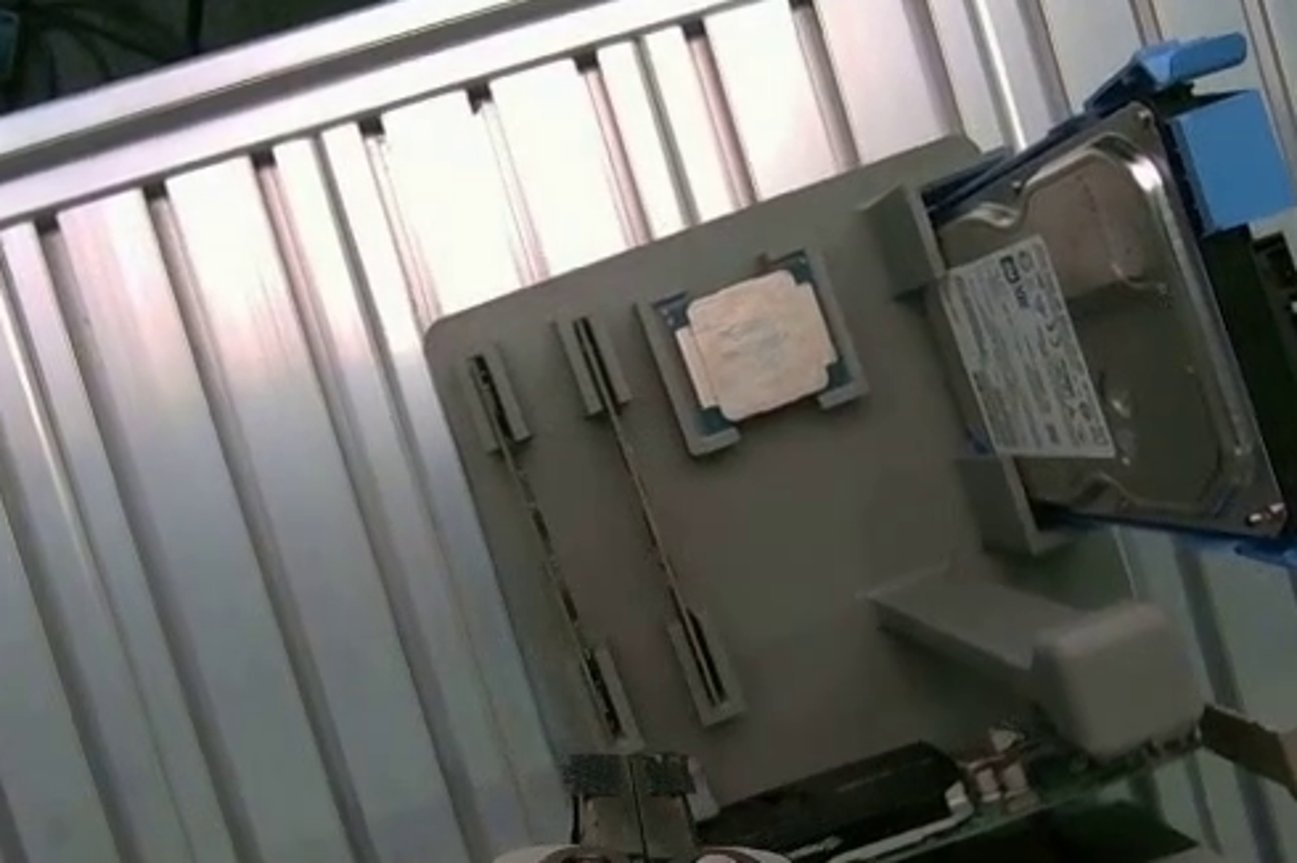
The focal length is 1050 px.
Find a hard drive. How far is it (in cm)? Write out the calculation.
Location: (1123, 337)
Opposite edges: (1073, 130), (1185, 530)
Span in the image = sqrt((1185 - 1073)**2 + (530 - 130)**2) = 415 px
Real span ~ 10.2 cm
Depth = focal length * real span / span in the image = 1050 * 10.2 / 415 = 25.8 cm
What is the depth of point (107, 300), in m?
0.367
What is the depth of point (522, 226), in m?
0.371
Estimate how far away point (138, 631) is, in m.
0.368
